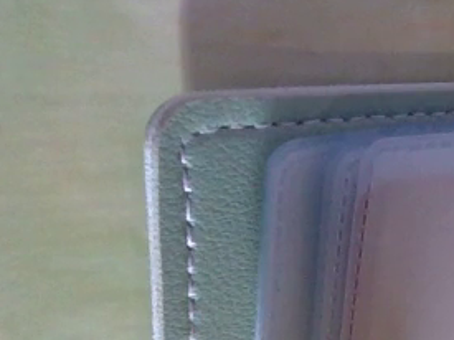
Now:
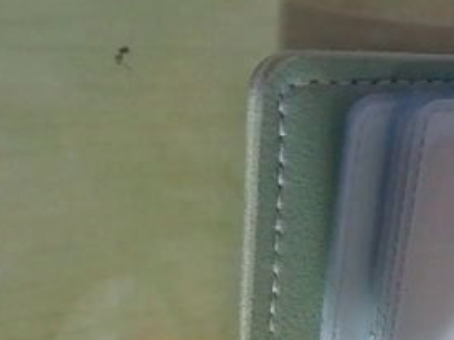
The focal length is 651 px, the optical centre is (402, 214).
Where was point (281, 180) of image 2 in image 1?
[191, 242]
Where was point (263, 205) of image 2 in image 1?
[169, 272]
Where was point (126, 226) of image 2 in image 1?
[11, 303]
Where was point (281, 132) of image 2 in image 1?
[186, 188]
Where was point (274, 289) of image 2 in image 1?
out of view
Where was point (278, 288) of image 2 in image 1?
out of view
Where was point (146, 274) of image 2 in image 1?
out of view
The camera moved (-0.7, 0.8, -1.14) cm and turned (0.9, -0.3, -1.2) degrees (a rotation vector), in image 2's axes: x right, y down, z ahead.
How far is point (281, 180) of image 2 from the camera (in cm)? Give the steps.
In image 1: (191, 242)
Lens distortion: small
Corrected for the turn = (191, 242) rotated by (-0.9, 0.3, 1.2) degrees = (194, 248)
Disparity in x = 194 - 281 = -87 px
Pixels from centre = 194 - 402 = -208 px
Depth = (focal length * move right - pixels from centre * move ahead) / disparity = (651 * (-0.7) - (-208) * (-1.14)) / (-87) = (-455.7 - 237.12) / (-87) = -692.82 / (-87) = 8.0 cm
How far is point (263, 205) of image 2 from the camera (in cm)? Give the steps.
In image 1: (169, 272)
Lens distortion: small
Corrected for the turn = (169, 272) rotated by (-0.9, 0.3, 1.2) degrees = (171, 277)
Disparity in x = 171 - 263 = -92 px
Pixels from centre = 171 - 402 = -231 px
Depth = (focal length * move right - pixels from centre * move ahead) / disparity = (651 * (-0.7) - (-231) * (-1.14)) / (-92) = (-455.7 - 263.34) / (-92) = -719.04 / (-92) = 7.8 cm
